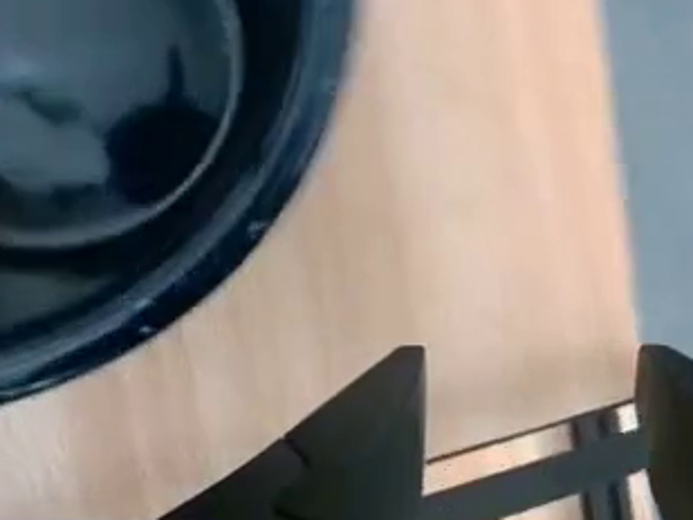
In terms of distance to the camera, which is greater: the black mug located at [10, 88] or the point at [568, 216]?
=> The point at [568, 216].
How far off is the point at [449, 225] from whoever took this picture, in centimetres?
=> 18.7 cm.
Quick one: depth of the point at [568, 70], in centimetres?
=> 18.7 cm.
